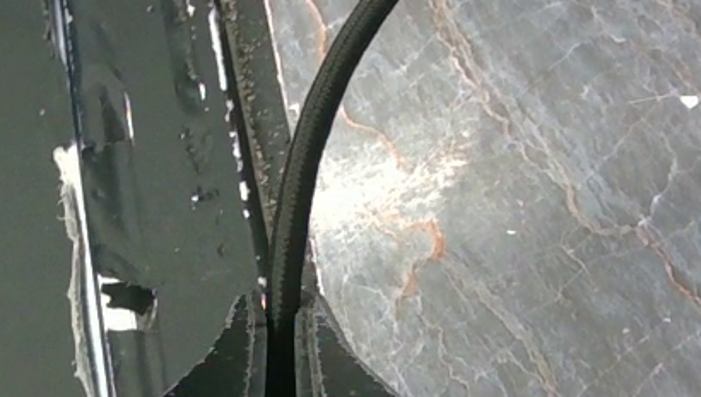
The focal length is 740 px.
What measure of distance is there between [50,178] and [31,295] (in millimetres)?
44

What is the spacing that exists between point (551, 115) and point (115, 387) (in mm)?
170

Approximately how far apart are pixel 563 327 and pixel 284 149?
108 millimetres

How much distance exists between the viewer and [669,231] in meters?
0.226

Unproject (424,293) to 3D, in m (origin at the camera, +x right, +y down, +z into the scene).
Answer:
(0.023, 0.030, 0.235)

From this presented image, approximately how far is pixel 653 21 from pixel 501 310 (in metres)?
0.103

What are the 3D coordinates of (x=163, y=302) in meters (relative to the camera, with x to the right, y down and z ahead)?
(-0.065, 0.036, 0.250)

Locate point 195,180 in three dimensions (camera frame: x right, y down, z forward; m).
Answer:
(-0.055, -0.006, 0.259)

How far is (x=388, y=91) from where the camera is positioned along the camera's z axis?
25.4 centimetres

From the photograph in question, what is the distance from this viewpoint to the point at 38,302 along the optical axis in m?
0.256

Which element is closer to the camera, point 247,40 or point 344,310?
point 344,310

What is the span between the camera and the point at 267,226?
25.0 cm

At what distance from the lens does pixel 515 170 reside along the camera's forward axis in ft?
0.784

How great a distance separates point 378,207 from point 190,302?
7.1 cm

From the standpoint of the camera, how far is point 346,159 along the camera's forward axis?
251mm

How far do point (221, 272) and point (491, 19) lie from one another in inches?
4.90

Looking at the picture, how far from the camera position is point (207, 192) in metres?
0.257

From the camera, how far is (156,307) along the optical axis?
249 millimetres

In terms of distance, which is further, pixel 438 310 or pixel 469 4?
pixel 469 4

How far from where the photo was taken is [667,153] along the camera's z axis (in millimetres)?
232

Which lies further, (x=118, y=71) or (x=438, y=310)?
(x=118, y=71)
